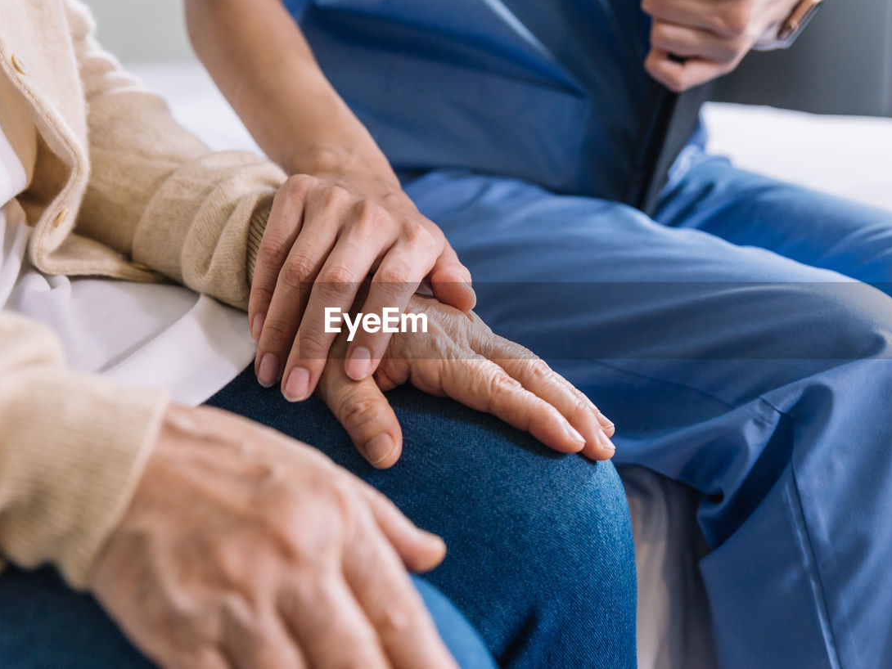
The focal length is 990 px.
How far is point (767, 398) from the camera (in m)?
0.63
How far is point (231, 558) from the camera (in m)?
0.42
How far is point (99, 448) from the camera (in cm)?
42.6
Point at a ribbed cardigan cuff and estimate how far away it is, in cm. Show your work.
Pixel: (69, 464)
Edge pixels: (36, 564), (96, 376)
Span in the image = sqrt((96 - 36)^2 + (564 - 376)^2) = 197 px
Physical span: about 8.5 cm
Depth = focal length * physical span / span in the image = 990 * 8.5 / 197 = 42.7 cm
